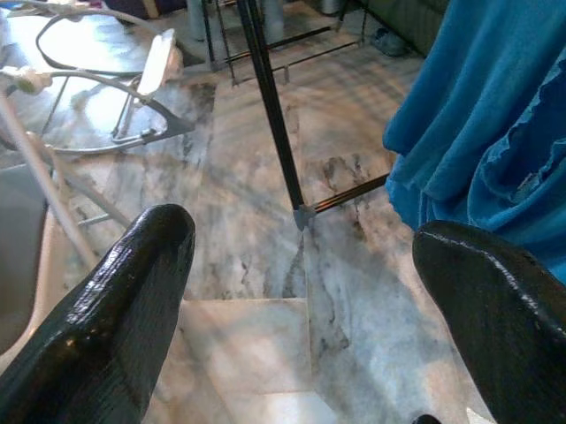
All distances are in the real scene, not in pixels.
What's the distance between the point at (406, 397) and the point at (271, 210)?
Approximately 54.9 centimetres.

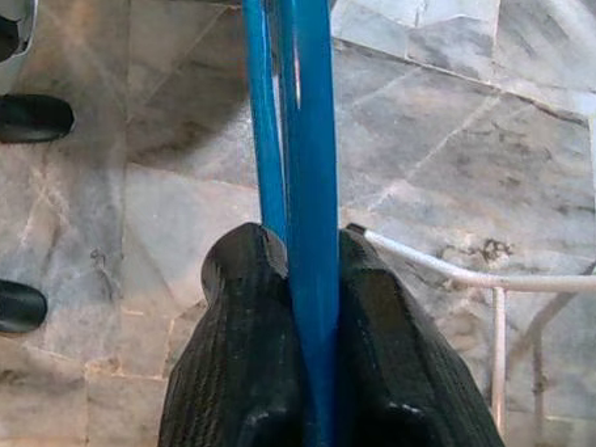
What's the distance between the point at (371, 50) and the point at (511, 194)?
Approximately 38.0 centimetres.

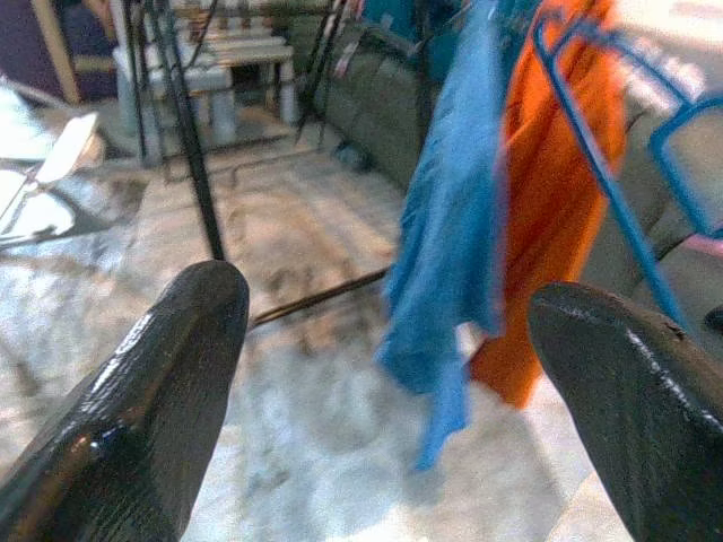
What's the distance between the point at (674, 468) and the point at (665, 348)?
Approximately 1.6 centimetres.

